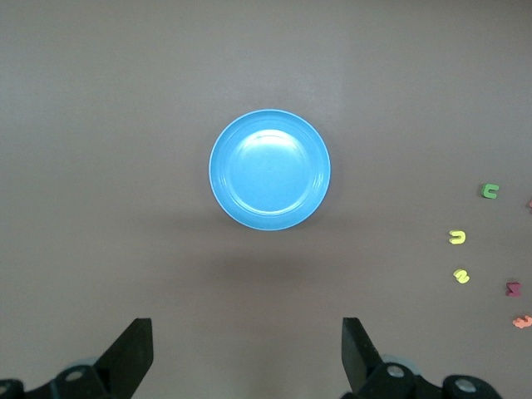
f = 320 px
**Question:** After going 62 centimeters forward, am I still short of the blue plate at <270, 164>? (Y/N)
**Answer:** N

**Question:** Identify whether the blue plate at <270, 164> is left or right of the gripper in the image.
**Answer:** right

